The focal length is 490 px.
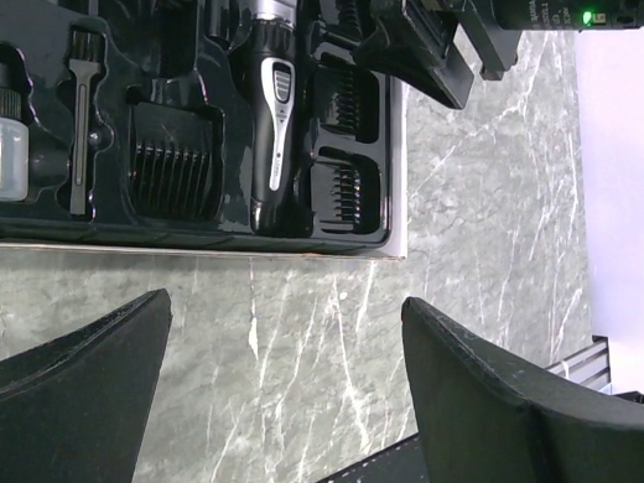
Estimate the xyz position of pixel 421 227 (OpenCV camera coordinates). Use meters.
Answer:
(0.092, -0.013, 0.452)

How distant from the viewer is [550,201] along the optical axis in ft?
2.119

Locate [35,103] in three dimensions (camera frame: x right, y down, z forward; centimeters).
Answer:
(-11.7, -5.6, 19.2)

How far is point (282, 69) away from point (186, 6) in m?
0.063

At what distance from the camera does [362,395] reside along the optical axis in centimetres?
39.0

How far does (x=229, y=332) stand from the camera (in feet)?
1.019

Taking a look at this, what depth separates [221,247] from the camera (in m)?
0.253

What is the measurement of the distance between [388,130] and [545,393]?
28.1 centimetres

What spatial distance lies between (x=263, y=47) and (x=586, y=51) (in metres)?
0.664

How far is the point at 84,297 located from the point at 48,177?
0.080 m

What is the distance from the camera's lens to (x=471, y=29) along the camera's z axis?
21.7cm

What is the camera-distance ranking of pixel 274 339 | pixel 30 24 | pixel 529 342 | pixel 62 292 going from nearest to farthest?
pixel 30 24
pixel 62 292
pixel 274 339
pixel 529 342

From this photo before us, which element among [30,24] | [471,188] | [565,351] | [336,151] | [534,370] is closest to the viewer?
[534,370]

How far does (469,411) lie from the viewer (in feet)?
0.298

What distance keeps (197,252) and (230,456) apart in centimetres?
14.5

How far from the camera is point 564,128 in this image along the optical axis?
27.05 inches

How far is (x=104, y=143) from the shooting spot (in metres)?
0.212

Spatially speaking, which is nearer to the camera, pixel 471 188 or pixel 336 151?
pixel 336 151

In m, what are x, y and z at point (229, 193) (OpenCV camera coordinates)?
(-0.049, -0.025, 0.254)

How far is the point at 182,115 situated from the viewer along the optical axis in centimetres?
24.6

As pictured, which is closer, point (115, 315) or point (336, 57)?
point (115, 315)

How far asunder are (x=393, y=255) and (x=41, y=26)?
0.236 m

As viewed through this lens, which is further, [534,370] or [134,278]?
[134,278]
